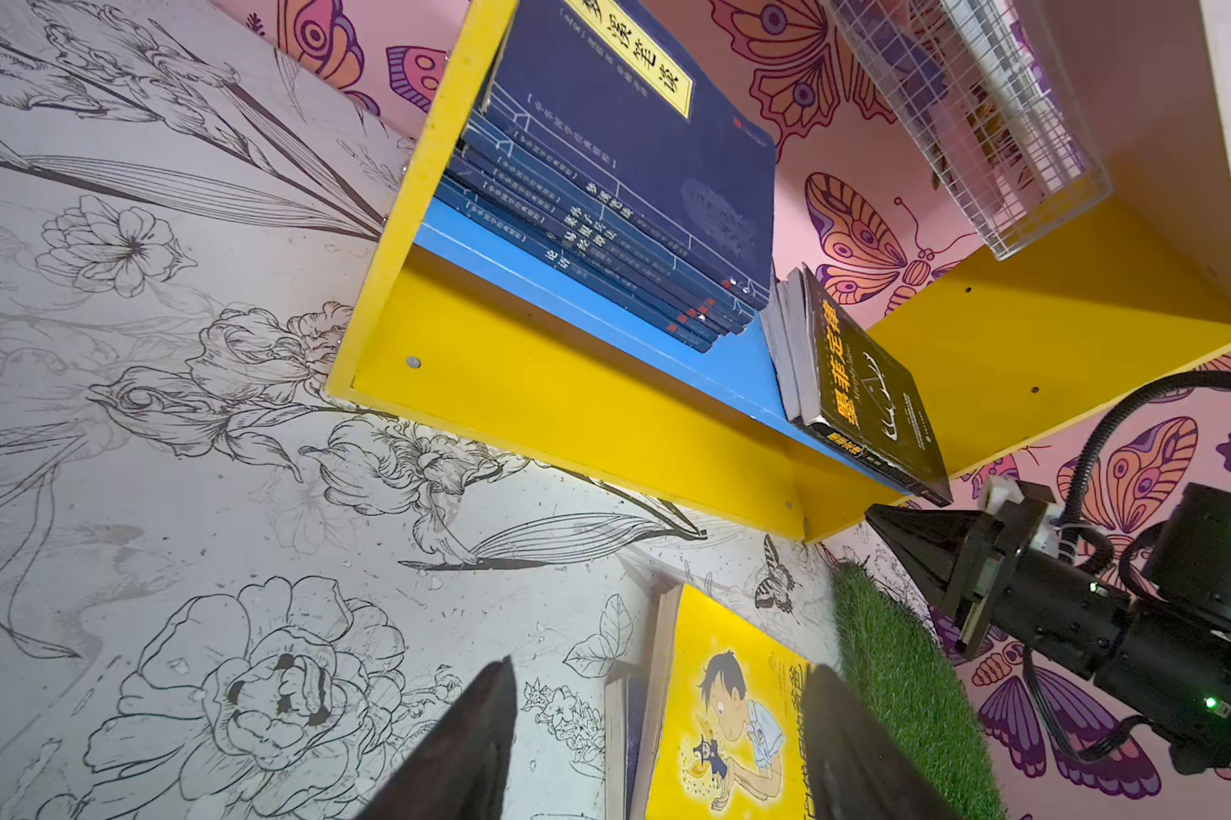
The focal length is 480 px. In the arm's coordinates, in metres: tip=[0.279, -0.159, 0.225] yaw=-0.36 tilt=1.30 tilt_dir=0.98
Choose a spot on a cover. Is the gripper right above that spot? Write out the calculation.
Cover: at (601, 96)
Going straight down, the gripper lands at: (341, 809)
Error right in the image ≈ -0.038 m, after correcting for the viewing angle (in raw pixels, the point is right of the landing spot)
Error up in the image ≈ 0.254 m
Image right, in the arm's axes = (cos(yaw), sin(yaw)) = (cos(-0.36), sin(-0.36)) = (0.936, -0.352)
Image up, in the arm's axes = (-sin(yaw), cos(yaw)) = (0.352, 0.936)
Move = error right × image right + error up × image up = -0.038 × (0.936, -0.352) + 0.254 × (0.352, 0.936) = (0.054, 0.251) m
Target = tip + move = (0.279, -0.159) + (0.054, 0.251) = (0.333, 0.092) m
Distance to move = √(0.054² + 0.251²) = 0.257 m
Lined up (within 0.02 m)? 0.257 ≥ 0.02, so no
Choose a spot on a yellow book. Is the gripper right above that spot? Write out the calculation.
Yellow book: at (719, 791)
Going straight down, the gripper lands at: (341, 809)
Error right in the image ≈ 0.206 m
Error up in the image ≈ 0.018 m
Image right, in the arm's axes = (cos(yaw), sin(yaw)) = (cos(-0.36), sin(-0.36)) = (0.936, -0.352)
Image up, in the arm's axes = (-sin(yaw), cos(yaw)) = (0.352, 0.936)
Move = error right × image right + error up × image up = 0.206 × (0.936, -0.352) + 0.018 × (0.352, 0.936) = (0.199, -0.056) m
Target = tip + move = (0.279, -0.159) + (0.199, -0.056) = (0.478, -0.215) m
Distance to move = √(0.199² + (-0.056)²) = 0.207 m
Lined up (within 0.02 m)? 0.207 ≥ 0.02, so no
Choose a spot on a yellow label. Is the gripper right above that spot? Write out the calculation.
Yellow label: at (635, 45)
Going straight down, the gripper lands at: (341, 809)
Error right in the image ≈ -0.032 m, after correcting for the viewing angle (in raw pixels, the point is right of the landing spot)
Error up in the image ≈ 0.305 m
Image right, in the arm's axes = (cos(yaw), sin(yaw)) = (cos(-0.36), sin(-0.36)) = (0.936, -0.352)
Image up, in the arm's axes = (-sin(yaw), cos(yaw)) = (0.352, 0.936)
Move = error right × image right + error up × image up = -0.032 × (0.936, -0.352) + 0.305 × (0.352, 0.936) = (0.077, 0.297) m
Target = tip + move = (0.279, -0.159) + (0.077, 0.297) = (0.356, 0.138) m
Distance to move = √(0.077² + 0.297²) = 0.307 m
Lined up (within 0.02 m)? 0.307 ≥ 0.02, so no
